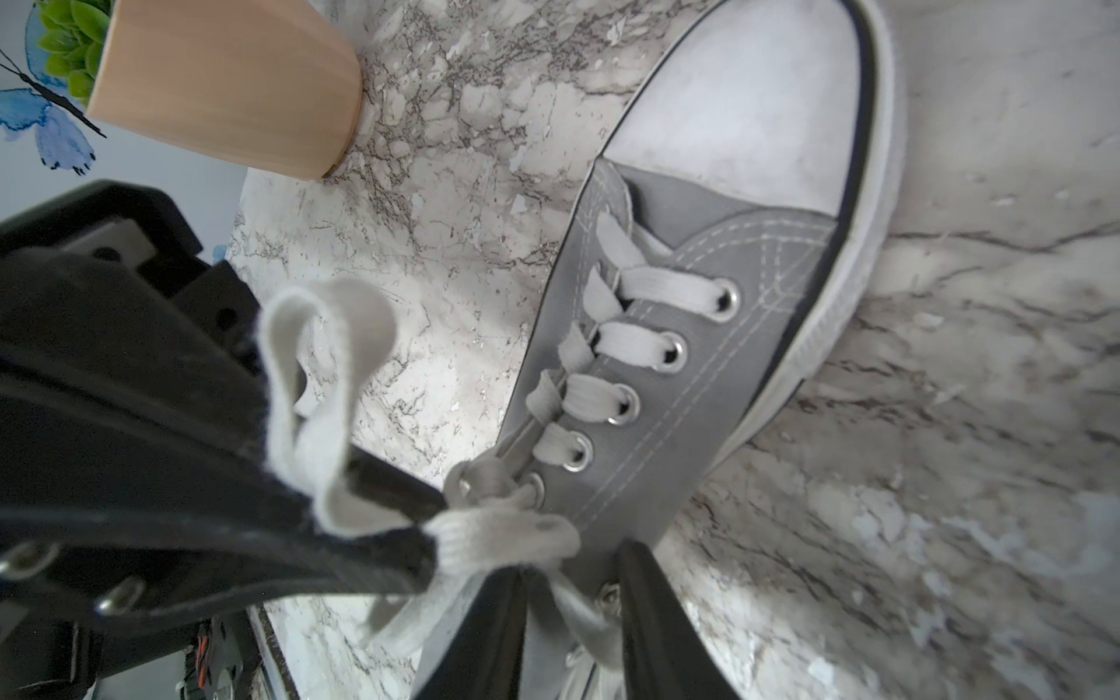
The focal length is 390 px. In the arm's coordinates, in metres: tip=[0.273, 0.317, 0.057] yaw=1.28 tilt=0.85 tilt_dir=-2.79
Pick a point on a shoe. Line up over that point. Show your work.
Shoe: pixel (737, 200)
Spot straight below the gripper: (648, 526)
Gap right in the picture ≈ 0.043 m
Gap up in the picture ≈ 0.080 m
Picture right, in the arm's axes = (cos(yaw), sin(yaw)) = (cos(1.28), sin(1.28)) = (0.287, 0.958)
Picture up, in the arm's axes = (-sin(yaw), cos(yaw)) = (-0.958, 0.287)
Move = gap right × picture right + gap up × picture up = 0.043 × (0.287, 0.958) + 0.080 × (-0.958, 0.287) = (-0.064, 0.064) m
Target = tip + move = (0.273, 0.317) + (-0.064, 0.064) = (0.209, 0.381) m
Length of the move = √((-0.064)² + 0.064²) = 0.091 m
Already lined up (within 0.02 m)? 0.091 ≥ 0.02, so no
